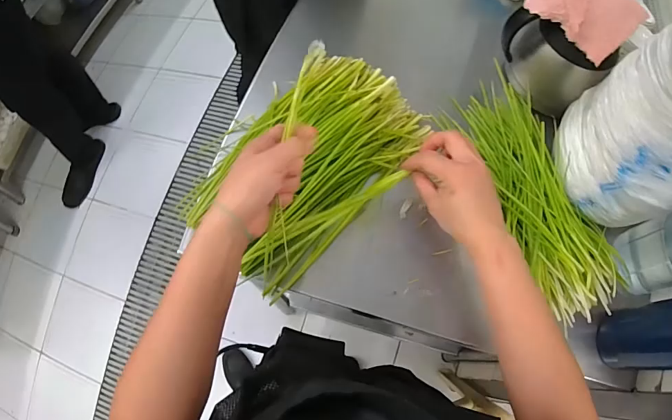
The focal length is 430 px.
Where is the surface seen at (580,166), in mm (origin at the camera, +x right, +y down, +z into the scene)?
(272, -58, 422)

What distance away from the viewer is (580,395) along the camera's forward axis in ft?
0.955

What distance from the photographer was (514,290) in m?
0.352

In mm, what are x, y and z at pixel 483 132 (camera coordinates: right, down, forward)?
(179, -99, 498)

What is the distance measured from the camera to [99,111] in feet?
4.987

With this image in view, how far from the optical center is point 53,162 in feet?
4.970

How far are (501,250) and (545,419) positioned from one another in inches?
6.19

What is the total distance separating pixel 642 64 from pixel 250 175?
341 mm

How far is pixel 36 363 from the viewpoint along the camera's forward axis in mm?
1204

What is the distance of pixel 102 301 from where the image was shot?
1302mm

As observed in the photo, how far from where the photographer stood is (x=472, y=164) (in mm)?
377

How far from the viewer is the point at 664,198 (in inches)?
13.11

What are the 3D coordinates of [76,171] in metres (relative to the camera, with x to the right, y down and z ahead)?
(-0.986, -0.181, 1.413)

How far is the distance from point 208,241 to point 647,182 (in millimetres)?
405

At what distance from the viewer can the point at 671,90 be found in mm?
242
